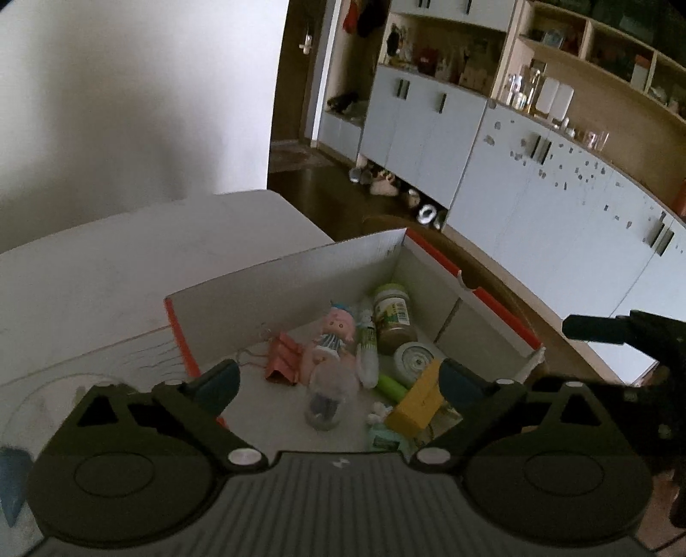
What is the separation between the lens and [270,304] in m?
0.310

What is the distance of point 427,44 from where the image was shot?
187.0 cm

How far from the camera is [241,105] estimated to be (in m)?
1.028

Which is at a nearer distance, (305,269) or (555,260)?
(305,269)

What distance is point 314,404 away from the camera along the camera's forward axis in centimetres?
25.5

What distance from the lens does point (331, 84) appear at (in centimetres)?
250.4

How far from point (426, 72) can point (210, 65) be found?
5.794 ft

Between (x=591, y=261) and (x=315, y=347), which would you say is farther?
(x=591, y=261)

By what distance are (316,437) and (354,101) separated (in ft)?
9.480

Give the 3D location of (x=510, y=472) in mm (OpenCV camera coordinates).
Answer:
(36, 39, 51)

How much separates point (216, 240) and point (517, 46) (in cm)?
192.5

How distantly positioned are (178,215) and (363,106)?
2.400m

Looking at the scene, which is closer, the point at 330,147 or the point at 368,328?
the point at 368,328

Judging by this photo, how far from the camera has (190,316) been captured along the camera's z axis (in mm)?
253

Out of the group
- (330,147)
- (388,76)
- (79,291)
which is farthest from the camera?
(330,147)

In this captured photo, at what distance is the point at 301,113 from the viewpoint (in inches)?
107.91

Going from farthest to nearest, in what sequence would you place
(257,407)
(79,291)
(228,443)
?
(79,291) → (257,407) → (228,443)

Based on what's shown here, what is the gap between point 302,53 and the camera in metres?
2.306

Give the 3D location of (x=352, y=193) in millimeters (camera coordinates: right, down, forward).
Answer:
(99, -683, 2300)

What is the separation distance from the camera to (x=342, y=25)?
2109mm

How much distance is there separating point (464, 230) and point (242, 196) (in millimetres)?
1687

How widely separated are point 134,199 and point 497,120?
1.827 m

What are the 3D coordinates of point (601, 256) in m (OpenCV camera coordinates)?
(1.345, -0.154, 1.228)
